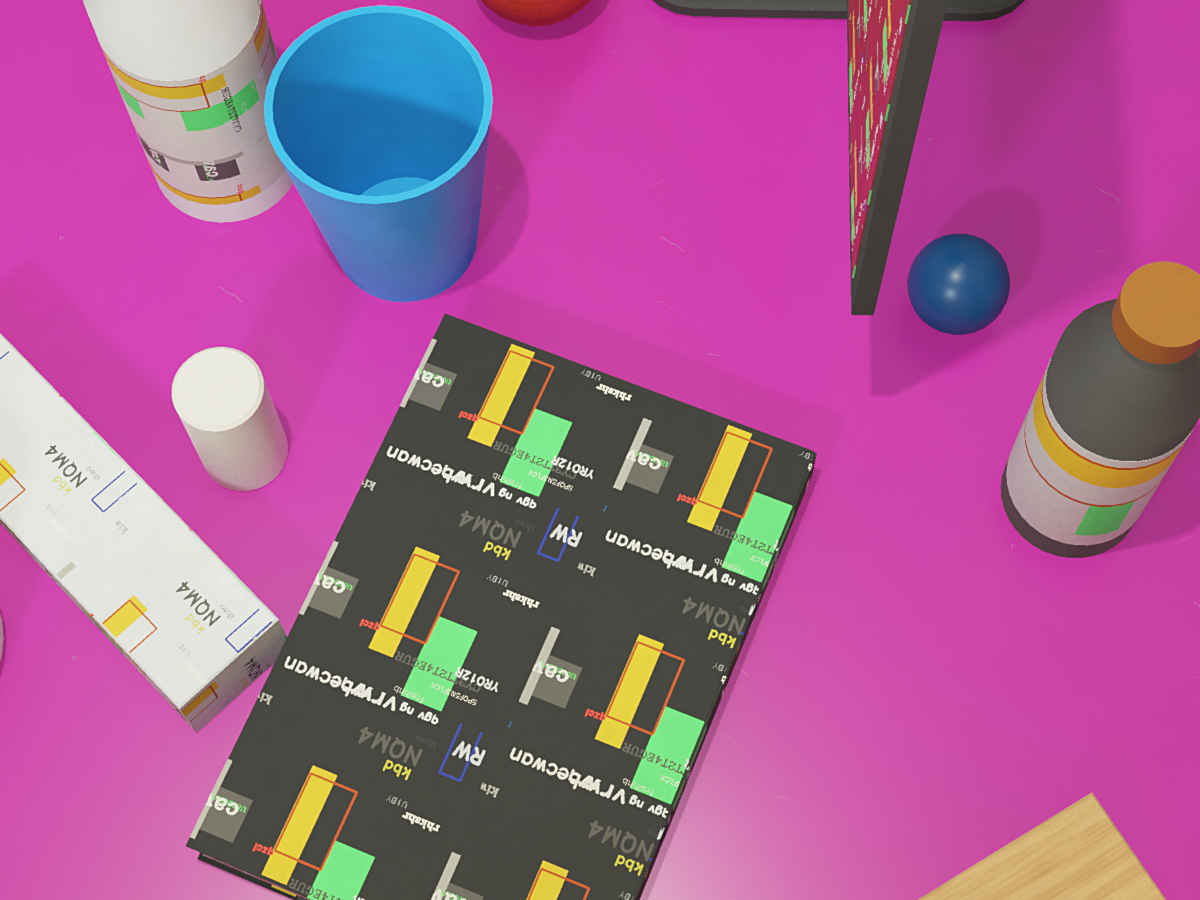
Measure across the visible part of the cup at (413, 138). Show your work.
Physical size ≈ 7.8 cm
Endpoints: (304, 200), (491, 94)
Size in the image = √((491 − 304)² + (200 − 94)²) = 215 px
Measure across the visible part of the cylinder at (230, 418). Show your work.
Physical size ≈ 3.3 cm
Endpoints: (190, 438), (271, 399)
Size in the image = √((271 − 190)² + (438 − 399)²) = 90 px
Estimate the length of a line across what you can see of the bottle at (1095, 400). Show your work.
Physical size ≈ 5.1 cm
Endpoints: (1043, 377), (1185, 440)
Size in the image = √((1185 − 1043)² + (440 − 377)²) = 155 px
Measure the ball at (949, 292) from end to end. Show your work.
Physical size ≈ 3.9 cm
Endpoints: (922, 320), (994, 248)
Size in the image = √((994 − 922)² + (320 − 248)²) = 102 px
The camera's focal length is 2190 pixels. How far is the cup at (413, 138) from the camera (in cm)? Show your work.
Depth = focal length × physical size ÷ size in the image = 2190 × 7.8 ÷ 215 = 79.5 cm
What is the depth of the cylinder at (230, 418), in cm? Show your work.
Depth = focal length × physical size ÷ size in the image = 2190 × 3.3 ÷ 90 = 80.3 cm
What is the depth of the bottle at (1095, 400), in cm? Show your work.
Depth = focal length × physical size ÷ size in the image = 2190 × 5.1 ÷ 155 = 72.1 cm
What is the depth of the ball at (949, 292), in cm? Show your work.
Depth = focal length × physical size ÷ size in the image = 2190 × 3.9 ÷ 102 = 83.7 cm
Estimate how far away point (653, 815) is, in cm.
77.7
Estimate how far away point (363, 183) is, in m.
0.89
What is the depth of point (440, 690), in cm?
79.5
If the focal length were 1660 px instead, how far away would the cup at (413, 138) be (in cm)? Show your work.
Depth = focal length × physical size ÷ size in the image = 1660 × 7.8 ÷ 215 = 60.2 cm
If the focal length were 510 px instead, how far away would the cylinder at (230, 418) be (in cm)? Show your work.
Depth = focal length × physical size ÷ size in the image = 510 × 3.3 ÷ 90 = 18.7 cm
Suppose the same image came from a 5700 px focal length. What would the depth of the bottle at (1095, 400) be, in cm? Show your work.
Depth = focal length × physical size ÷ size in the image = 5700 × 5.1 ÷ 155 = 187.5 cm
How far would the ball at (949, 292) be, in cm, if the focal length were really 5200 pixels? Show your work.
Depth = focal length × physical size ÷ size in the image = 5200 × 3.9 ÷ 102 = 198.8 cm
